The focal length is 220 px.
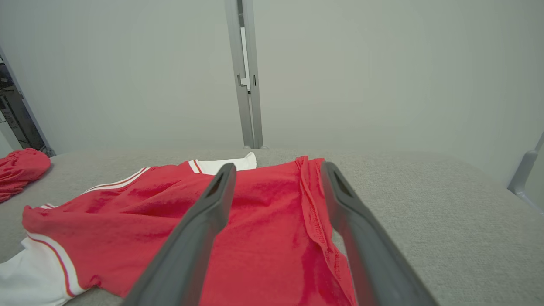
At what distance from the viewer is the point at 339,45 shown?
628mm

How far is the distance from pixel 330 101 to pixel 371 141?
19.9 cm

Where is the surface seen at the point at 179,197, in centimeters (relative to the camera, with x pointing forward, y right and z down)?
(28.0, -12.0, 5.8)

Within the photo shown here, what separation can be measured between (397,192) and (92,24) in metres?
1.010

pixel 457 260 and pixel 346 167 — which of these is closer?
pixel 457 260

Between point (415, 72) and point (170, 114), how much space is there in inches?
32.71

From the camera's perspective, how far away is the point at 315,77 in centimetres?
67.6

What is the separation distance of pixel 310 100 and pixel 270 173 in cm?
44.9

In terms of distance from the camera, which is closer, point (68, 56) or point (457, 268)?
point (457, 268)

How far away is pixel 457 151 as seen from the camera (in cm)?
71.5

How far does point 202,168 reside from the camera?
0.395m

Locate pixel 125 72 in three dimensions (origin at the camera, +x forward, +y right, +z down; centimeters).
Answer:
(75.7, -52.5, -29.0)

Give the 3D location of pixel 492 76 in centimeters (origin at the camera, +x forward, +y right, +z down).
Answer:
(60.4, 64.3, -22.2)

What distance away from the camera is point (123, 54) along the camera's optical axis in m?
0.728

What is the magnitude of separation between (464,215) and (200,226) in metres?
0.357

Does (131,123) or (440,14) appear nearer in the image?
(440,14)

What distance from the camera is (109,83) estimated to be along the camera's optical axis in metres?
0.784

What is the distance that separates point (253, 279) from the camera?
215mm

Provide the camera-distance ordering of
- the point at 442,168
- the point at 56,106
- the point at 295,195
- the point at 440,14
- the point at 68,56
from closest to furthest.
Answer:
the point at 295,195 < the point at 442,168 < the point at 440,14 < the point at 68,56 < the point at 56,106

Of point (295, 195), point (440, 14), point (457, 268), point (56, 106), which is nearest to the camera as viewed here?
point (457, 268)

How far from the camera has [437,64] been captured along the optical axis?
0.613 meters

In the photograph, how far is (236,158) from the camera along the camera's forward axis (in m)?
0.454

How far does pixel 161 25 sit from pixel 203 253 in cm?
81.3
